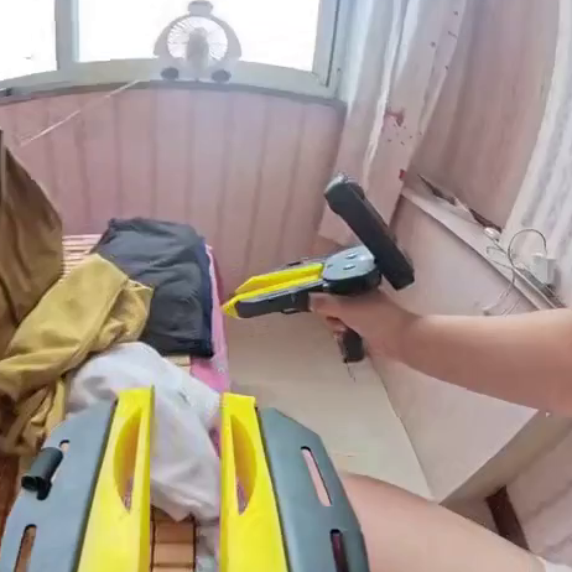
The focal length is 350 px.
Operator: Range to the spot at (x=208, y=92)?
(A) 67.8 cm
(B) 189.6 cm
(C) 113.4 cm
Robot: C
Operator: what is distance between the spot at (x=285, y=534) and the spot at (x=258, y=542)
Robot: 0.7 cm
Operator: What distance is the spot at (x=271, y=513) from the camera at?
(A) 6.8 cm
(B) 3.1 cm
Robot: A
Operator: is the spot at (x=274, y=459) behind the spot at (x=258, y=542) depth-wise
(A) No
(B) Yes
Robot: B
Operator: Depth to the spot at (x=197, y=93), please.
(A) 362.7 cm
(B) 112.6 cm
(C) 62.7 cm
(D) 202.1 cm
Robot: B
Operator: What's the distance to the spot at (x=268, y=201) from the camera position?
(A) 136.7 cm
(B) 276.7 cm
Robot: A
